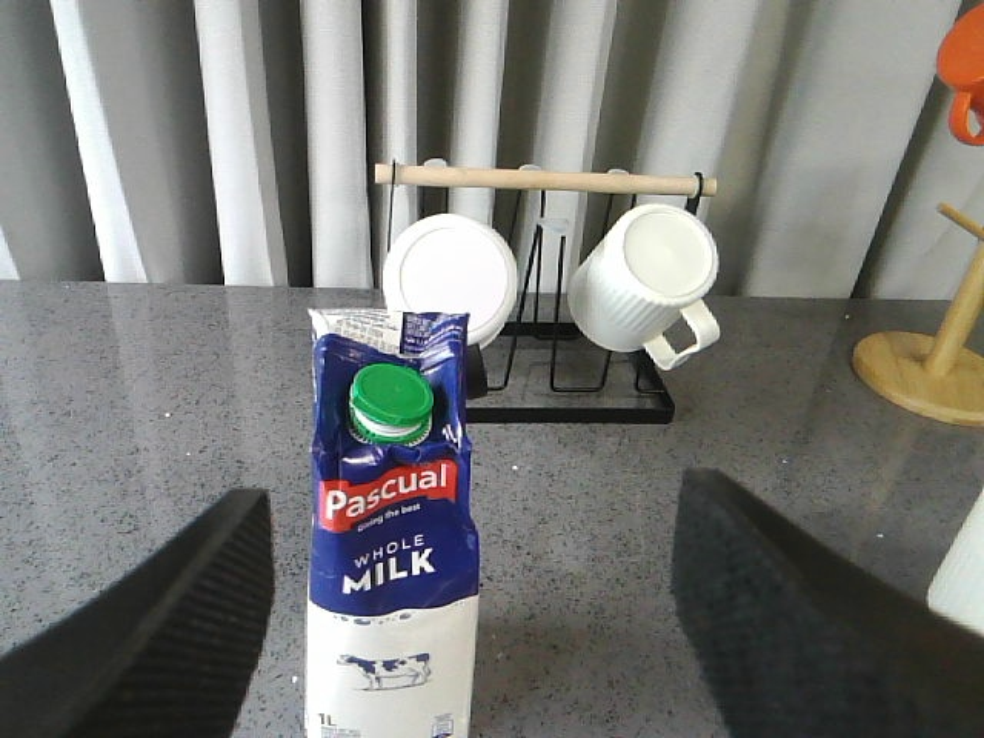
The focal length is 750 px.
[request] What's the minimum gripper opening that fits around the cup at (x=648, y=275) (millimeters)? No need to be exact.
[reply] about 100 millimeters
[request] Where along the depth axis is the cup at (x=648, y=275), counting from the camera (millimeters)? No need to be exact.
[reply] about 491 millimeters
